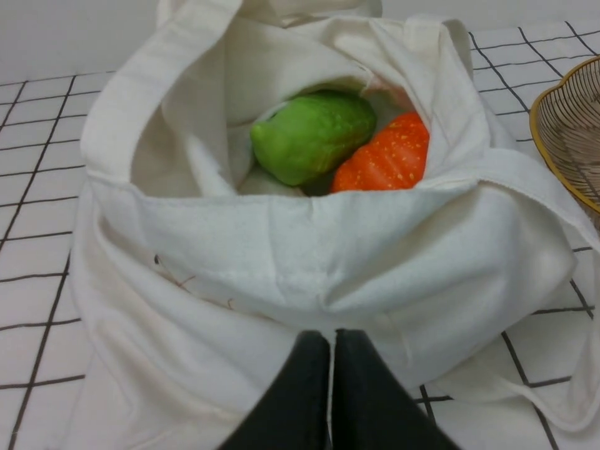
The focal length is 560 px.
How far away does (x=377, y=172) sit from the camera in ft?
0.940

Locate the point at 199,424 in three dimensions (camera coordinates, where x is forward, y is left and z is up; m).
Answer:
(0.253, 0.045, -0.089)

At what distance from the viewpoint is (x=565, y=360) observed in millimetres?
266

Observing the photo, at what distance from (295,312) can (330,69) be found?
0.542ft

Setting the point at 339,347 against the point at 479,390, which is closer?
the point at 339,347

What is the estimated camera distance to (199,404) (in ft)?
0.839

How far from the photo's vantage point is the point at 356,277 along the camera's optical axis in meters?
0.183

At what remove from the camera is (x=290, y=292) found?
0.586 feet

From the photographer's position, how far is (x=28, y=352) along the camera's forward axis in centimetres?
30.1

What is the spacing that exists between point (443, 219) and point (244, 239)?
0.072m

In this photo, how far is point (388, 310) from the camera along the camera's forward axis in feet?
0.648

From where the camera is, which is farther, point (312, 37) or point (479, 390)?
point (312, 37)

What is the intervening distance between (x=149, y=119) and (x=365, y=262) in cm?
10.0

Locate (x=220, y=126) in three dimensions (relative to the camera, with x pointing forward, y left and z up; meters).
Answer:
(0.283, 0.039, 0.049)

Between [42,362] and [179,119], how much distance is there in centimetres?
14.9

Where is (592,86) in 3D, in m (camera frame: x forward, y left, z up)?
(0.403, -0.211, 0.100)

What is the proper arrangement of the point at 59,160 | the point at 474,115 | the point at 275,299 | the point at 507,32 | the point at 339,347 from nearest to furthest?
1. the point at 339,347
2. the point at 275,299
3. the point at 474,115
4. the point at 59,160
5. the point at 507,32

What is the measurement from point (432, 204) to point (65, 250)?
0.838ft

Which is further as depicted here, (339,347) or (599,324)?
(599,324)

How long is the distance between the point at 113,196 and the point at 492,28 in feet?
1.551

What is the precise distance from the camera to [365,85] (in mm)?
306

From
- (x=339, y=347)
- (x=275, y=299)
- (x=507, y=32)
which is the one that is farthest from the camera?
(x=507, y=32)

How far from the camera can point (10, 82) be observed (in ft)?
1.764
